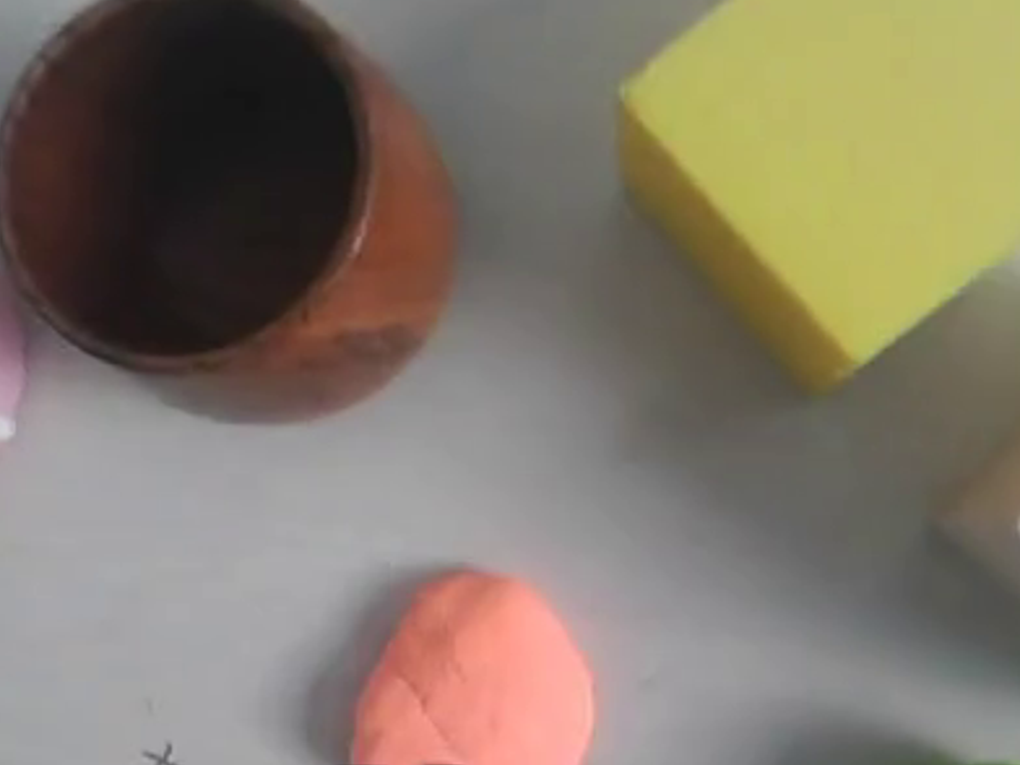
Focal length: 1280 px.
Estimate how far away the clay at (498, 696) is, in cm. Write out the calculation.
Actual span ≈ 4.7 cm
Edge pixels: (381, 648), (592, 736)
Span in the image = √((592 − 381)² + (736 − 648)²) = 229 px
Distance from the camera = focal length × actual span ÷ span in the image = 1280 × 4.7 ÷ 229 = 26.3 cm
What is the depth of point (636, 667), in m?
0.269
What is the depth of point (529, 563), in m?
0.275
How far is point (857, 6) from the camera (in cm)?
21.2
